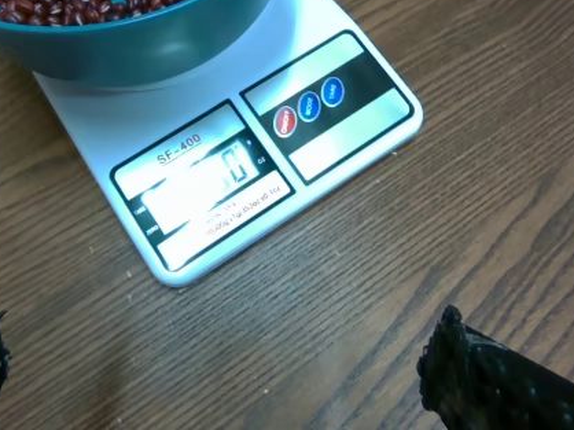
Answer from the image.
What planar nudge makes the fingers point straight at the bowl near x=133, y=51?
Move the gripper 2.9 cm left and 4.6 cm up.

Sideways, where's the scale near x=216, y=147 compared to the fingertips?
Close to 0.2 cm left.

how far ahead along the gripper direction is the bowl near x=133, y=51
8.6 cm.

Going 5 cm along the direction the fingers point: short of the scale near x=216, y=147 still?
yep

